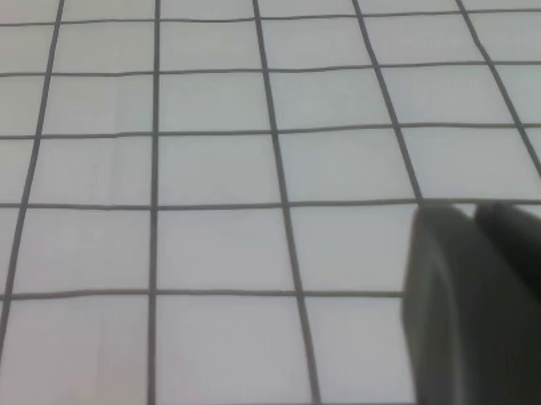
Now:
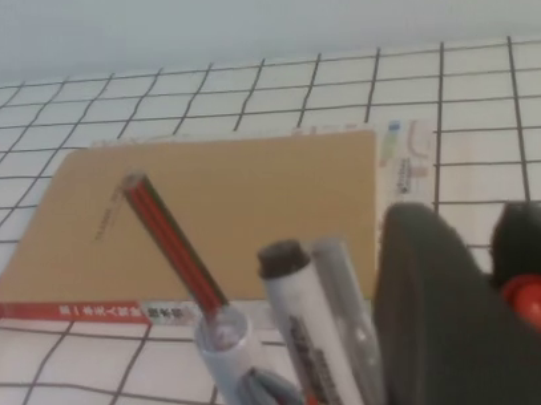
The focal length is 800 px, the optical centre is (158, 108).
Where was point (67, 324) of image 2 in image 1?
out of view
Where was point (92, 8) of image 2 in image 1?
out of view
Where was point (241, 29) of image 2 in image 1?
out of view
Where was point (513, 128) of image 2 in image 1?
out of view
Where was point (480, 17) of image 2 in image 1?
out of view
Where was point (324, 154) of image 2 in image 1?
out of view
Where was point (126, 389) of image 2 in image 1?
out of view
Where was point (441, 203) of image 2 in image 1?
out of view
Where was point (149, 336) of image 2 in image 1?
out of view
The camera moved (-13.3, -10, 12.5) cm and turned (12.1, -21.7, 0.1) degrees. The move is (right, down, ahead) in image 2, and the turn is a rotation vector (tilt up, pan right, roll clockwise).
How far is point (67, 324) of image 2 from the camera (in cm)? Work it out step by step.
Same point in image 1: out of view, so can't triangulate
Depth by eye ≈ 45.2 cm
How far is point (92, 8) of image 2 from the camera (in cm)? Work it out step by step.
Same point in image 1: out of view, so can't triangulate
Depth by eye ≈ 73.3 cm
